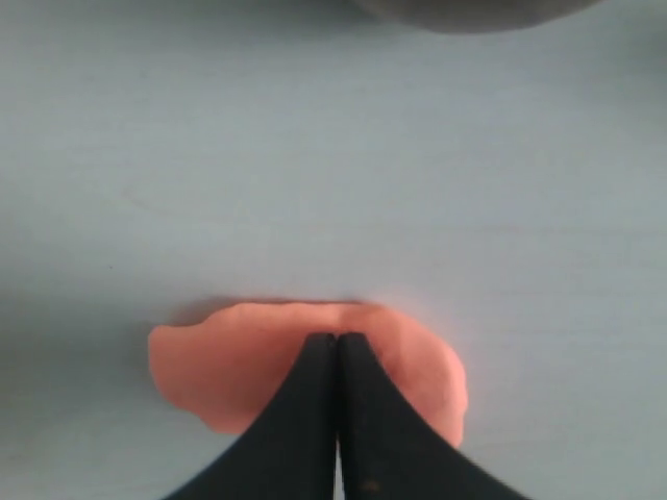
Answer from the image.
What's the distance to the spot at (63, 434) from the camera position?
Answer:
roughly 14.3 cm
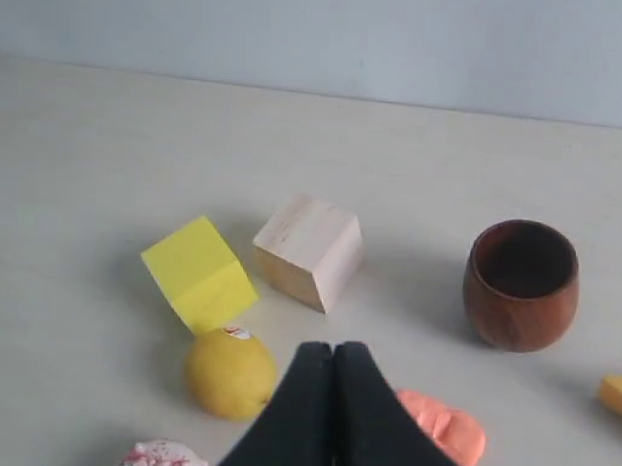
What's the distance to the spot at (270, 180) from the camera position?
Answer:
roughly 58.9 cm
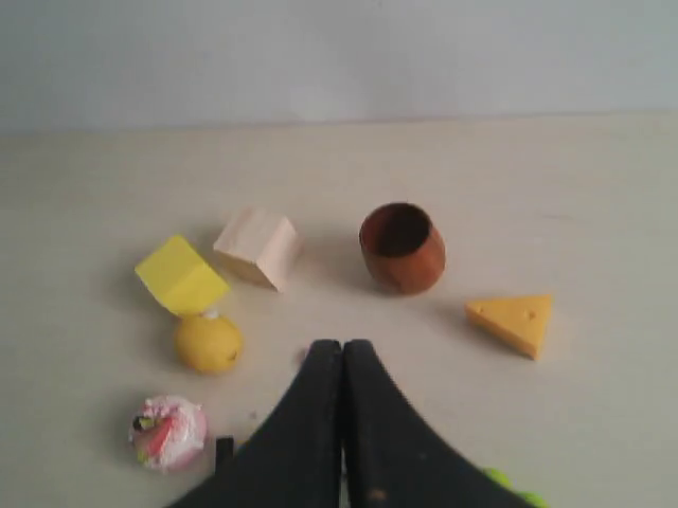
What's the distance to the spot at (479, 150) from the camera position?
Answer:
roughly 58.7 cm
